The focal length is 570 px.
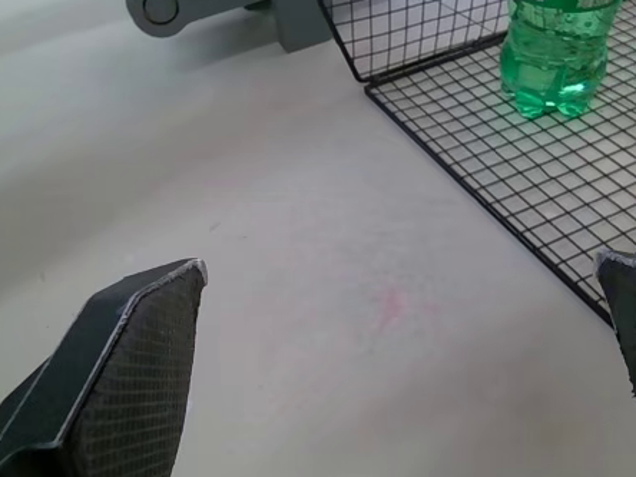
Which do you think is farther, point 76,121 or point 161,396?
point 76,121

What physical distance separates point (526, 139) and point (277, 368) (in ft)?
0.69

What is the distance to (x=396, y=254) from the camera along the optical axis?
28.6 centimetres

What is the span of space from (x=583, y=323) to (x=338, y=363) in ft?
0.36

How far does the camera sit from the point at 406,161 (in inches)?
13.29

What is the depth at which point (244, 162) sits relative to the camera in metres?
0.35

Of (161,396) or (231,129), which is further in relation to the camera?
(231,129)

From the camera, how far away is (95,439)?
62 millimetres

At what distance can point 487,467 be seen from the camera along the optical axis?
20.2 centimetres

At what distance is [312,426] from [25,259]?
0.20 m

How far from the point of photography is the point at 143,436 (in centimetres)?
7.3

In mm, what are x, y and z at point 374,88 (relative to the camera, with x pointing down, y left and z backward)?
(-106, -40, -398)

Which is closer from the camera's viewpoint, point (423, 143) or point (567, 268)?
point (567, 268)

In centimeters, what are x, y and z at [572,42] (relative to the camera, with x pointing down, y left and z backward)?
(-11.0, -14.3, -30.9)

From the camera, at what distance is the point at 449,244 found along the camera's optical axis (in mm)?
286

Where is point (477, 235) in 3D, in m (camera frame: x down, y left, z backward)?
(-0.001, -0.083, -0.288)

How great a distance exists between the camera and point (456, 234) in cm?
29.1

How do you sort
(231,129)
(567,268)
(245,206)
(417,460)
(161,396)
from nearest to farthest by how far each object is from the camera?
1. (161,396)
2. (417,460)
3. (567,268)
4. (245,206)
5. (231,129)

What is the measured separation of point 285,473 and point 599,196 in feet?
0.71

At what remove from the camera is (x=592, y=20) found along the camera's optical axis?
0.30 metres

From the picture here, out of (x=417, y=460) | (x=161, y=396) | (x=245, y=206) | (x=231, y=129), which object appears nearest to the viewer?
(x=161, y=396)

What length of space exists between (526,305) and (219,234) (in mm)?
163

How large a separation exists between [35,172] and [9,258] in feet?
0.27
